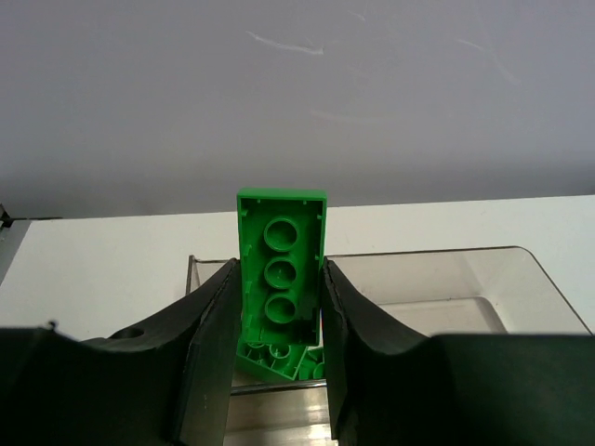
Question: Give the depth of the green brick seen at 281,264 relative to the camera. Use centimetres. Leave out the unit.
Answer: 13.7

